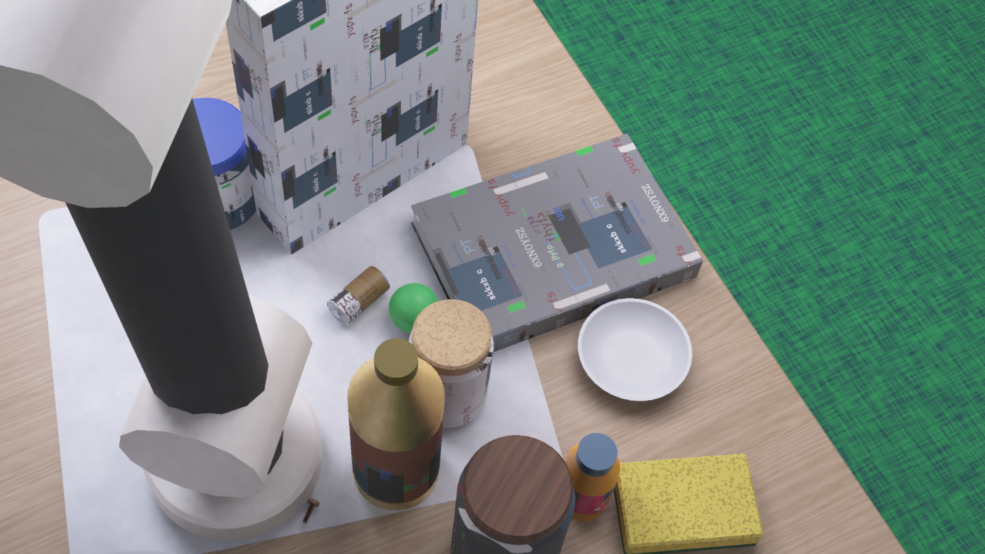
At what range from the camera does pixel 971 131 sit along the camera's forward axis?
2321 millimetres

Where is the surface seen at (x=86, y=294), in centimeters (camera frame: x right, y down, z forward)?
(-34.5, 1.5, 113.9)

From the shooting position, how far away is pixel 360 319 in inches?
45.01

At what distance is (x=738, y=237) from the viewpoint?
2180 millimetres

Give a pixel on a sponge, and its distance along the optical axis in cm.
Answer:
(687, 505), 105.1 cm

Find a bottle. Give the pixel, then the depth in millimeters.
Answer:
[593,474], 997 millimeters

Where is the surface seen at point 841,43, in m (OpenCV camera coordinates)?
(0.626, -0.420, 2.404)

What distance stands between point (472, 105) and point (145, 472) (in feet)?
1.524

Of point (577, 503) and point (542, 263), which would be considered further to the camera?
point (542, 263)

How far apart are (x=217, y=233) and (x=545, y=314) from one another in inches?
16.49

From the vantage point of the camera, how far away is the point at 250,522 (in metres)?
1.013

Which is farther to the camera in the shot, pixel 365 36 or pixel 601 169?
pixel 601 169

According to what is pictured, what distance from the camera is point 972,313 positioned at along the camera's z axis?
213.6 centimetres

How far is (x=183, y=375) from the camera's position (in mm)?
852

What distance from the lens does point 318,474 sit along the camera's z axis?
3.472 ft

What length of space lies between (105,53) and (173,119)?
49mm

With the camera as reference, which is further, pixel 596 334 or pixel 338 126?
pixel 596 334

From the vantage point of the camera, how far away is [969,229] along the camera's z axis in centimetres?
221.7

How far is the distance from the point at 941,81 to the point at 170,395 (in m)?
1.848
